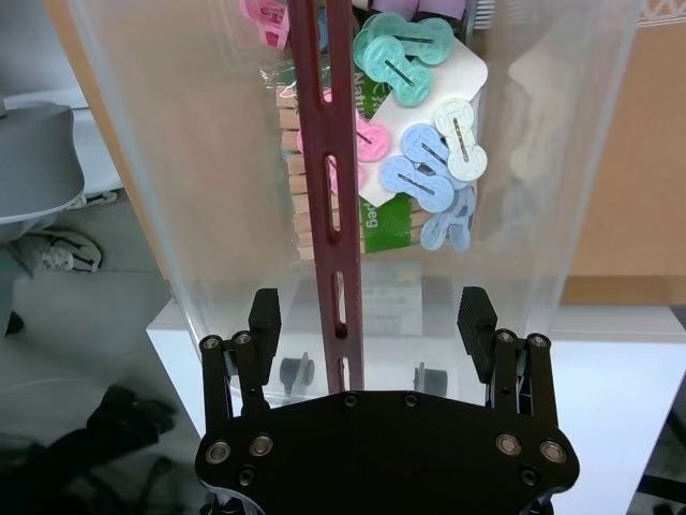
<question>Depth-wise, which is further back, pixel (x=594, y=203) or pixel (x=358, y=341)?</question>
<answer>Pixel (x=594, y=203).</answer>
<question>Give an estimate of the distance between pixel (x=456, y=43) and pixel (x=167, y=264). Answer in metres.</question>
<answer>0.208 meters.</answer>
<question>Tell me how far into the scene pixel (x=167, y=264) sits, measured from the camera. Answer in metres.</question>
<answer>0.211 meters.</answer>
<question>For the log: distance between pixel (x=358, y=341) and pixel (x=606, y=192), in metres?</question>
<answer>0.245 meters.</answer>
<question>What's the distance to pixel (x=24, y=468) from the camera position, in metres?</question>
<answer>1.991 meters.</answer>
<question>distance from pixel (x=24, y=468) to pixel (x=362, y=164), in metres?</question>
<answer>2.526 meters.</answer>
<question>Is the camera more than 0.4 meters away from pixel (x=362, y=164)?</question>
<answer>No.</answer>
